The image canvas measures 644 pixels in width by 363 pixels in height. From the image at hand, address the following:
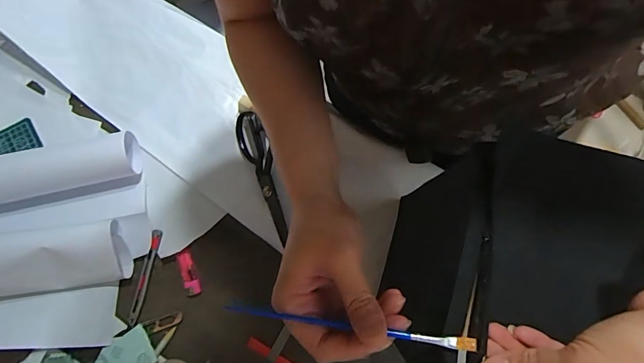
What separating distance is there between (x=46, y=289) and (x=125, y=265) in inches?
4.34

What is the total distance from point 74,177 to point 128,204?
0.338 feet

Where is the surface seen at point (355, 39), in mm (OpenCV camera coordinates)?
(23, -96, 255)

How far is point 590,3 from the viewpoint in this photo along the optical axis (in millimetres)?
184

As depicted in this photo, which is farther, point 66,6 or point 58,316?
point 66,6

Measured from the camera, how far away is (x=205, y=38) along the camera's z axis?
0.652 meters

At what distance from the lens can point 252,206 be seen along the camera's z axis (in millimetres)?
607

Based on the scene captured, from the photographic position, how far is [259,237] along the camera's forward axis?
602mm

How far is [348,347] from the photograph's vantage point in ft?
0.774

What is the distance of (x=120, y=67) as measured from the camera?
0.646 metres

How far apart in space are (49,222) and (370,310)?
54.6 centimetres

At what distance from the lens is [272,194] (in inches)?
23.22

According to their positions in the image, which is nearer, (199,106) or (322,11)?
(322,11)

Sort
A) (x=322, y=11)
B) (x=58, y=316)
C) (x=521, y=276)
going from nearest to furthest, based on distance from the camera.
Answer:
(x=322, y=11) < (x=521, y=276) < (x=58, y=316)

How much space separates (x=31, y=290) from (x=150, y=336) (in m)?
0.180

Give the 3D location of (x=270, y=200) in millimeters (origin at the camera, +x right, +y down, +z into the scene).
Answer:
(-82, 30, 593)

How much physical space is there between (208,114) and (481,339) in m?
0.534

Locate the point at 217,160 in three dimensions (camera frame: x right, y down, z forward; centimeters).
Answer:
(-17.2, -3.4, 61.4)

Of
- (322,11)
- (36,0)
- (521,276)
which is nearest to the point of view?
(322,11)

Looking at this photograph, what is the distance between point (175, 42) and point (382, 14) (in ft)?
1.793

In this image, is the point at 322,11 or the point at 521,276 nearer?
the point at 322,11

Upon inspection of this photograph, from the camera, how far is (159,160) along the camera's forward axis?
597mm

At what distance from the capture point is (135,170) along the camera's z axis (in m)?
0.600
